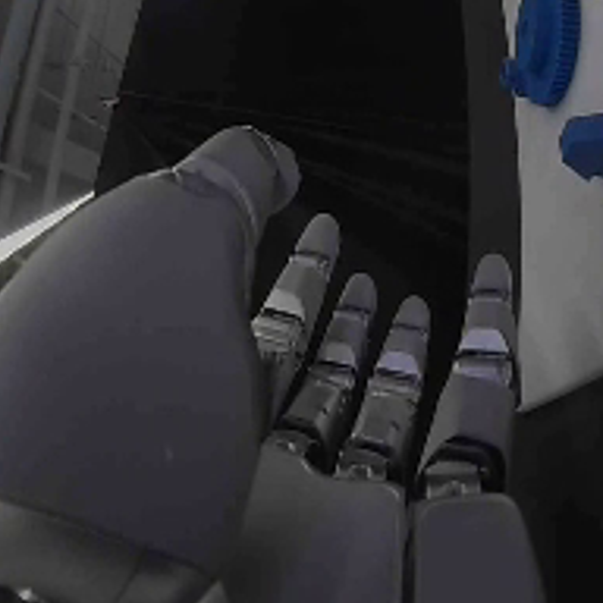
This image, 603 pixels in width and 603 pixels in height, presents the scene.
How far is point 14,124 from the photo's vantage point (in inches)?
72.87

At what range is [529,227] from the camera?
0.807ft

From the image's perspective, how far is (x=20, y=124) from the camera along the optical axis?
73.01 inches

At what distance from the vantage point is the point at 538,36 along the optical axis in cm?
19.1

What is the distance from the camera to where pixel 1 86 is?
175.3 centimetres

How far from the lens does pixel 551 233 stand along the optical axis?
213 mm
